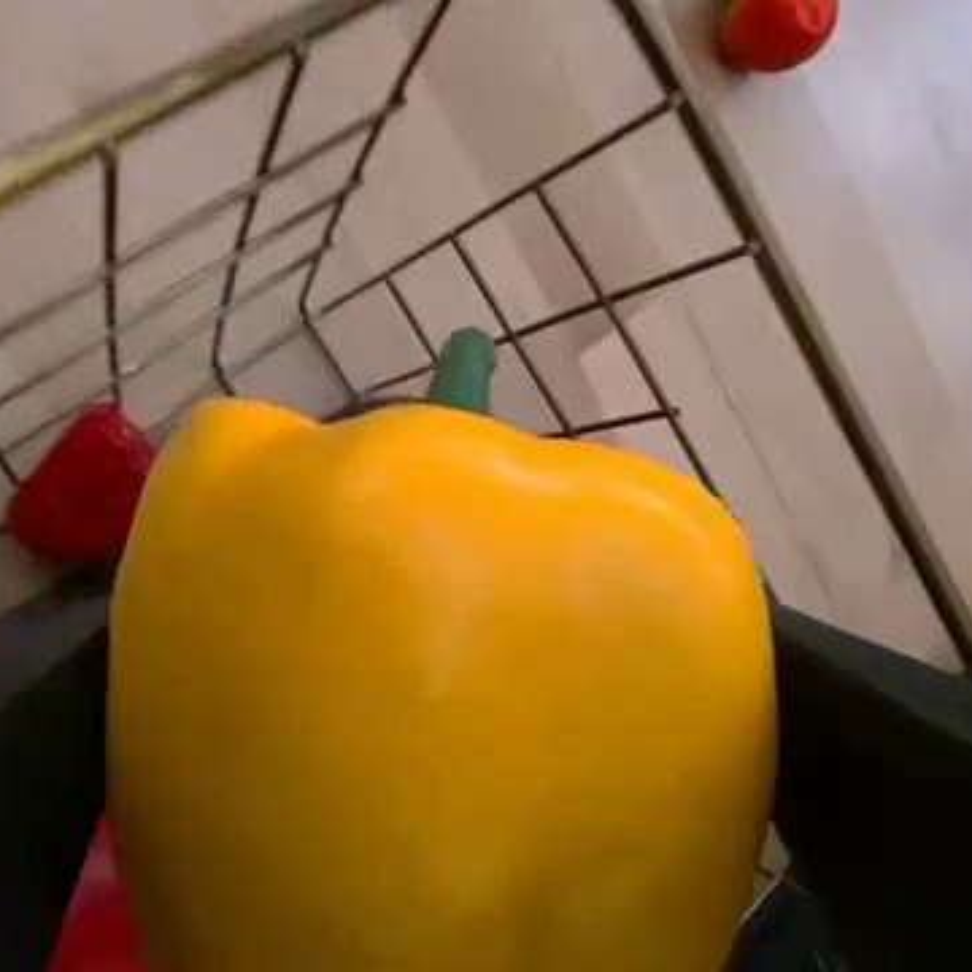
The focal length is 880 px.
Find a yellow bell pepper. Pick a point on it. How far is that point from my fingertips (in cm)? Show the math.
Where the fingertips would meet: at (447, 634), depth ≈ 10.9 cm
Yellow bell pepper: at (438, 689), depth ≈ 7.1 cm
Forward = object depth − fingertip depth = 7.1 − 10.9 = -3.8 cm
Right of the fingertips ≈ -0.4 cm
Down from the fingertips ≈ -0.2 cm
Straight-line distance = √(forward² + right² + down²) = √((-3.8)² + (-0.4)² + (-0.2)²) = 3.8 cm
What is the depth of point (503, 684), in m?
0.073
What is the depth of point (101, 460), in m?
0.193
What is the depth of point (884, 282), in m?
0.327
